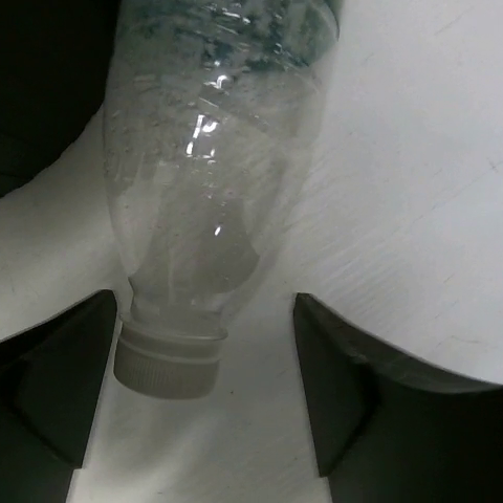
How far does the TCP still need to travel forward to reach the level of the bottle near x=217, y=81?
14 millimetres
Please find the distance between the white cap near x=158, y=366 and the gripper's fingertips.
46 millimetres
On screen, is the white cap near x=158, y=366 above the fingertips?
no
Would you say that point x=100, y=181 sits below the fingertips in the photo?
no
